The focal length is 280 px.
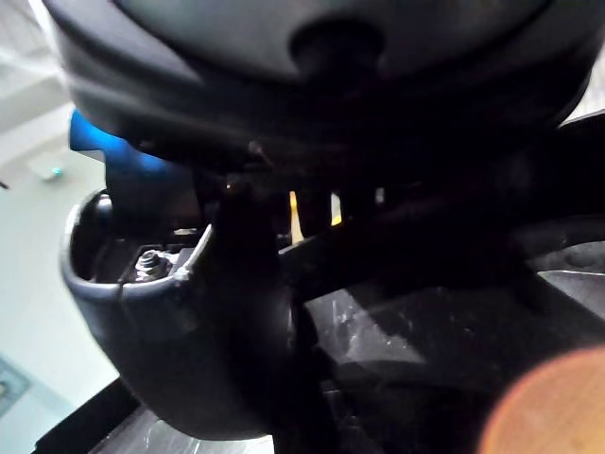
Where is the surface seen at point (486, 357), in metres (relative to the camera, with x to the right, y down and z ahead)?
(0.057, 0.040, 0.092)

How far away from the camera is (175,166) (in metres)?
0.06

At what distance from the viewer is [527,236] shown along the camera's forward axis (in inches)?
3.54

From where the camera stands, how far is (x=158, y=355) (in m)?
0.06

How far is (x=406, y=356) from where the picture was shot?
0.313ft

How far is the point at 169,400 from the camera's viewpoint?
64 millimetres

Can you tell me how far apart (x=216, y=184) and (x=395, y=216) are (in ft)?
0.17

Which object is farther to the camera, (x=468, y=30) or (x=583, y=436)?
(x=583, y=436)

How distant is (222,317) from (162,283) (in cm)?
1.6

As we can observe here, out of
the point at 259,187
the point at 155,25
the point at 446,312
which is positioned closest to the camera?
the point at 155,25

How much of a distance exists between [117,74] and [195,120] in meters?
0.01

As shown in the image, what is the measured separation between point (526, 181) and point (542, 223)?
0.053ft

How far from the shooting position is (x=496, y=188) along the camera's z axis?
0.08m

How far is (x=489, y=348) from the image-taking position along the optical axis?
0.304 ft

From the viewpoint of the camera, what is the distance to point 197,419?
2.65 inches

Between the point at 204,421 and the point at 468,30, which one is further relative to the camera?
the point at 204,421

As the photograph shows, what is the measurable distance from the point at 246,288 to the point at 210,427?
0.04 meters

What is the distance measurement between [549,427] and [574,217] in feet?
0.20

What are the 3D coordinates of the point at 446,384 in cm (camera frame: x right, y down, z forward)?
(4.4, 4.8, 9.0)

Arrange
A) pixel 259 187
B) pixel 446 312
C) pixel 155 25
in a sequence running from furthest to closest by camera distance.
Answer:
pixel 446 312 > pixel 259 187 > pixel 155 25

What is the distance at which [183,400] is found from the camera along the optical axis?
0.06 meters

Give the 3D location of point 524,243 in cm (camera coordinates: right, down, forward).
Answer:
(6.9, 0.4, 9.2)

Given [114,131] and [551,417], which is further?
[551,417]
